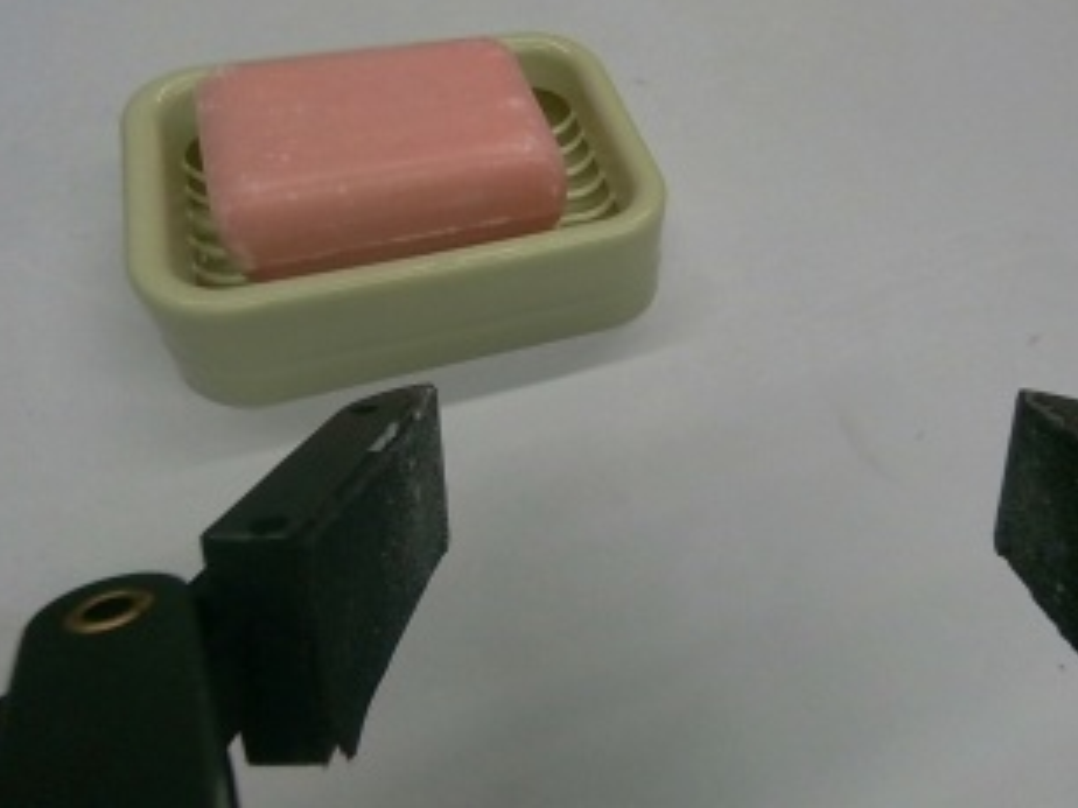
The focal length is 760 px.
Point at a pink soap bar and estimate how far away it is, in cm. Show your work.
Position in the image: (383, 152)
Edges: (209, 179), (547, 123)
Span in the image = √((547 - 209)² + (179 - 123)²) = 343 px
True span ≈ 7.4 cm
Distance from the camera = focal length × true span / span in the image = 760 × 7.4 / 343 = 16.4 cm
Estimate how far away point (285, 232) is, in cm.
15.9
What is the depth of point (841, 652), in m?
0.164
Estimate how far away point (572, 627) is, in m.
0.159
